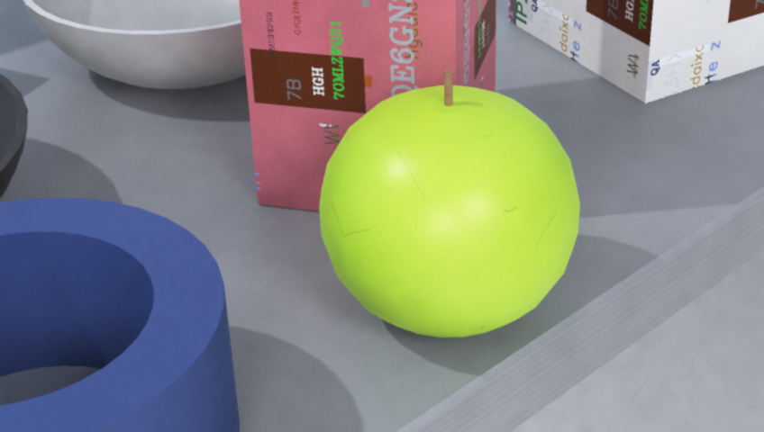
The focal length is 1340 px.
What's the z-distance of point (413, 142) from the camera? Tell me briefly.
It's about 14.7in away.
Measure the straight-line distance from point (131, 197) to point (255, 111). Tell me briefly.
Roughly 2.5in.
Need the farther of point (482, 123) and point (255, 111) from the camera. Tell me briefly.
Point (255, 111) sits farther back.
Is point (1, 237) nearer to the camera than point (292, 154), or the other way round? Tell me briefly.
It looks like point (1, 237) is nearer.
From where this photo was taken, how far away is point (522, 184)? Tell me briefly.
The depth is 14.6in.
